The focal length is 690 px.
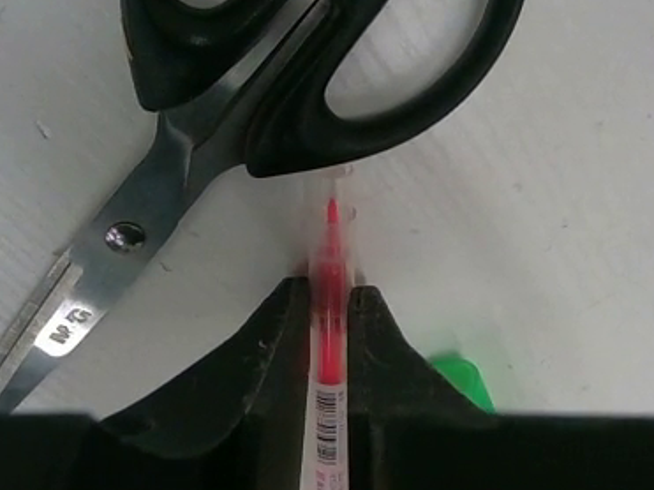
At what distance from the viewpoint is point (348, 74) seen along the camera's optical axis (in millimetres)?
122

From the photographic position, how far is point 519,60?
0.127 meters

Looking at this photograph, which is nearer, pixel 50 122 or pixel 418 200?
pixel 50 122

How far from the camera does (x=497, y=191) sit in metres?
0.143

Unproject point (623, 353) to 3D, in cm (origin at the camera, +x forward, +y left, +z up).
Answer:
(18.1, -7.9, -2.9)

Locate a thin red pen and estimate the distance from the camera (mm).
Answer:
(330, 233), 141 mm

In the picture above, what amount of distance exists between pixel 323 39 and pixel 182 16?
23 millimetres

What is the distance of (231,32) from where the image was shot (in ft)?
0.358

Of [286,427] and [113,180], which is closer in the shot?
[286,427]

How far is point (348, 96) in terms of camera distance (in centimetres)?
12.4

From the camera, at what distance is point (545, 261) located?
15.7 centimetres

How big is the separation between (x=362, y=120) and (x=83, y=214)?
54 millimetres

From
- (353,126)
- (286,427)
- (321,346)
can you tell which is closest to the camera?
(286,427)

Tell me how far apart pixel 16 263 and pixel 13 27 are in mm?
45

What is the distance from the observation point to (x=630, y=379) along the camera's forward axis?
18.8 centimetres

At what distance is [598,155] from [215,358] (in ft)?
0.303

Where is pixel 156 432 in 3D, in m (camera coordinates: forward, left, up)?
(0.072, 0.017, -0.019)

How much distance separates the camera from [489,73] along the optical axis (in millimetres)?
128
